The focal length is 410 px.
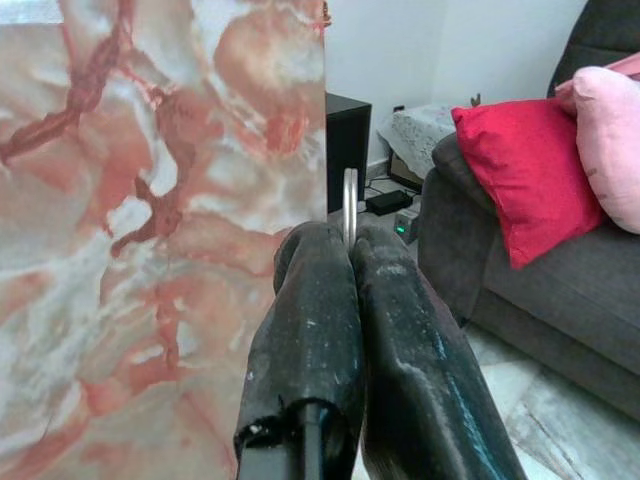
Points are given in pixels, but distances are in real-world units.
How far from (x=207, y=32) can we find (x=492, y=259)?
2.439ft

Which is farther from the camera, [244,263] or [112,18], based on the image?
[244,263]

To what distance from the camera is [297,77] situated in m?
0.308

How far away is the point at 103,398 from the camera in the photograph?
302mm

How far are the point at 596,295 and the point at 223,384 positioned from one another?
2.224 ft

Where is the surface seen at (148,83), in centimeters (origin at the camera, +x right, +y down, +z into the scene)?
(-9.7, -8.8, 23.4)

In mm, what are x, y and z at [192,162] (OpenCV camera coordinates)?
(-84, -48, 274)

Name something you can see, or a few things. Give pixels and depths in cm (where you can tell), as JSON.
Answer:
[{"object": "pink cushion", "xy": [615, 139], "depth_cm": 65.4}, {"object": "red cushion", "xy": [504, 165], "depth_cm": 74.5}, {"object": "grey sofa", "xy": [540, 291], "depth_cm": 77.2}, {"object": "thin silver key ring", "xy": [350, 199]}]

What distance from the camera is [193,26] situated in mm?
240

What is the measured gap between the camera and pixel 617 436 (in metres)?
0.817

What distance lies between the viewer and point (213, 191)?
11.59 inches

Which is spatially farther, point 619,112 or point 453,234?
point 453,234

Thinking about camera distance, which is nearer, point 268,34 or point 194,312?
point 268,34

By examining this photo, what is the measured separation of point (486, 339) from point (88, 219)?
3.191 ft

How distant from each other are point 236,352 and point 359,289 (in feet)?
1.121

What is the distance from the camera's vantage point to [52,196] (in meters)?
0.224

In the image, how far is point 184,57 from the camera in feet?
0.797

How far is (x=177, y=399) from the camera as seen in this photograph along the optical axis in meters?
0.357
